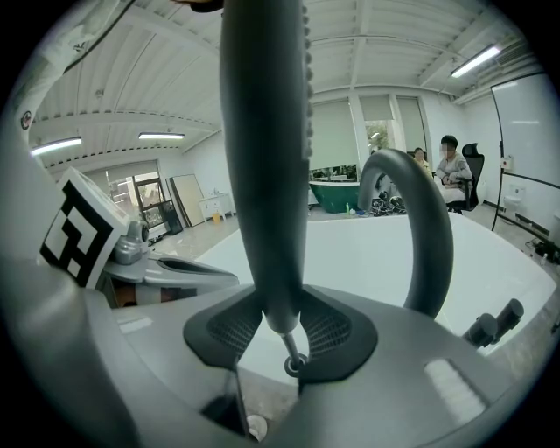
* **closer: point (374,214) or point (183,154):** point (374,214)
* **point (380,137) range from camera:** 224 cm
* **distance from camera to point (206,153):** 347 cm
* **farther target (point (319,237), point (325,122)):** point (325,122)
* **distance camera to point (360,121):** 216 cm
* **point-to-point distance point (325,122)–point (360,121):** 75 cm
